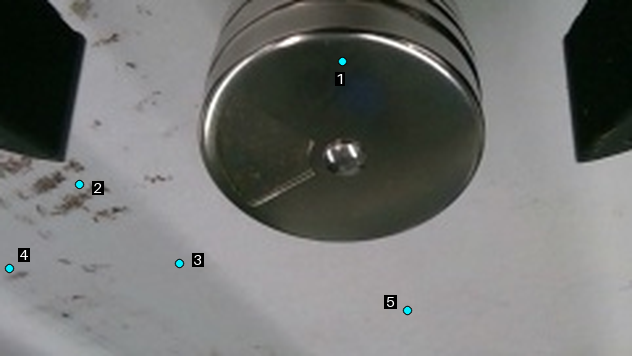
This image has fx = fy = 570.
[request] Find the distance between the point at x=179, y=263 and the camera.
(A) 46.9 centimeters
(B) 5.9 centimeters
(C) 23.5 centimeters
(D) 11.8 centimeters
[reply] C
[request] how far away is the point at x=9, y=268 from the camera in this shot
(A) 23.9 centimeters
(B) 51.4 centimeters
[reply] A
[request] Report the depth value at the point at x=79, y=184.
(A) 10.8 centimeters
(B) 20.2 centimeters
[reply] B
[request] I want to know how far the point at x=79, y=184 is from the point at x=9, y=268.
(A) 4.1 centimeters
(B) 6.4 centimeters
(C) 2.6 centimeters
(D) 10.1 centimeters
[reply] B
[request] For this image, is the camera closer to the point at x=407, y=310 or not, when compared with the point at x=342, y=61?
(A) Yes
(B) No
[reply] B
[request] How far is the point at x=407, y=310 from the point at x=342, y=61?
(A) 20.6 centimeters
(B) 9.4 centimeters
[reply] A
